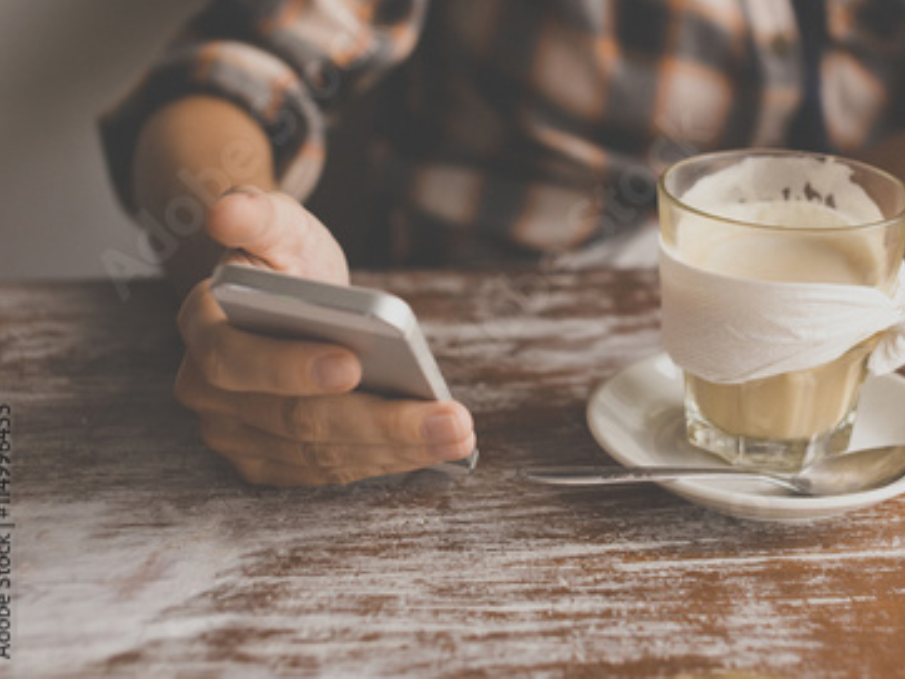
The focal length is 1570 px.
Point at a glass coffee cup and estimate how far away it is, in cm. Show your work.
Location: (780, 249)
Edges: (770, 467), (785, 151)
Apparent span = √((785 − 770)² + (467 − 151)²) = 316 px
Real span ≈ 10.9 cm
Depth = focal length × real span / apparent span = 1570 × 10.9 / 316 = 54.2 cm
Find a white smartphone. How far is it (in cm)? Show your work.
Location: (342, 326)
Edges: (216, 269), (475, 452)
Apparent span = √((475 − 216)² + (452 − 269)²) = 317 px
Real span ≈ 9.7 cm
Depth = focal length × real span / apparent span = 1570 × 9.7 / 317 = 48.0 cm
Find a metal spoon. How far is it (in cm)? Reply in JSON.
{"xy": [800, 484], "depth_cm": 52.1}
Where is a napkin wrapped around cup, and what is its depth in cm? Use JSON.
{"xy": [785, 321], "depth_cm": 50.4}
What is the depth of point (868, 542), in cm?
50.8
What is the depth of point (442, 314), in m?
0.680
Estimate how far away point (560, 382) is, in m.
0.614
